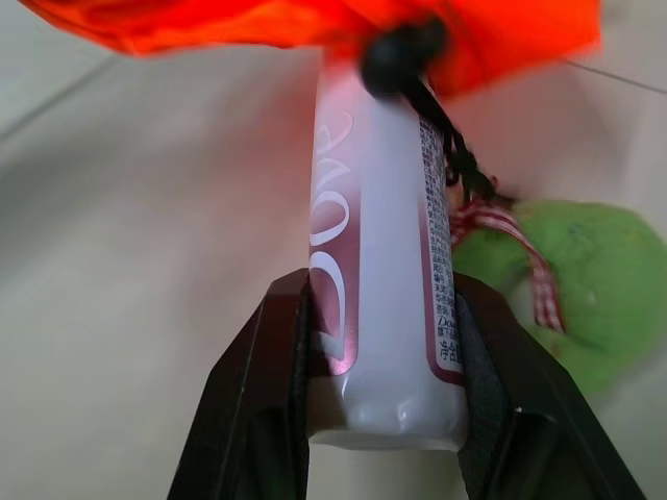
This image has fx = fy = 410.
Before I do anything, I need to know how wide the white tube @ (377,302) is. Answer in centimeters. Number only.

2.9

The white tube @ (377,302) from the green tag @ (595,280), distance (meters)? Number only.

0.079

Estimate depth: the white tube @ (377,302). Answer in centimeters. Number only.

7.4

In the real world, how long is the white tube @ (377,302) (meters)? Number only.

0.073

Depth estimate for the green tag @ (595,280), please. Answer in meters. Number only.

0.116

